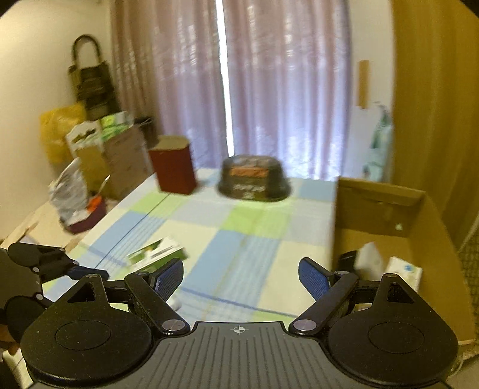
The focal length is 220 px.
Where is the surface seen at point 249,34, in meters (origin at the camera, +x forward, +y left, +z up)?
(1.100, -0.066, 1.085)

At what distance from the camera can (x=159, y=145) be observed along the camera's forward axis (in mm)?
582

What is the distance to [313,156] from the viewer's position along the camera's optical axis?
56.25 inches

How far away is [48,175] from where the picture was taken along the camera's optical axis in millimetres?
1216

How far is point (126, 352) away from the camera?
0.04m

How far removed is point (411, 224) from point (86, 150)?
1454 millimetres

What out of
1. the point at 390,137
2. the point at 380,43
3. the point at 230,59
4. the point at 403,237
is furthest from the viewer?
the point at 230,59

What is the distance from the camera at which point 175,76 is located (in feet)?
4.50

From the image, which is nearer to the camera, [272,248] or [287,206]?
[272,248]

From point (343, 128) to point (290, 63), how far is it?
52.1 cm

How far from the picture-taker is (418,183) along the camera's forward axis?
0.54 m

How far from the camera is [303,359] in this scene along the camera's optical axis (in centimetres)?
4.2

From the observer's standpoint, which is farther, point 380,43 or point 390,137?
point 380,43

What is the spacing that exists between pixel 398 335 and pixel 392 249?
0.46m

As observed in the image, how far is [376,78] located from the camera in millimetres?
572

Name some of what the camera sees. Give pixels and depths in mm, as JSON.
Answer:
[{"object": "black bowl-shaped container", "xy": [254, 181], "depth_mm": 564}, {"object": "dark red box", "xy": [173, 169], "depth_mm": 591}, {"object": "open cardboard box", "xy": [419, 239], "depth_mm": 347}]

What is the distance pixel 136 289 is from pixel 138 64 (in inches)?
76.95

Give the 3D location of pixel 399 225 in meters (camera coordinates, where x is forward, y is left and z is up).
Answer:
(0.401, -0.353, -0.040)
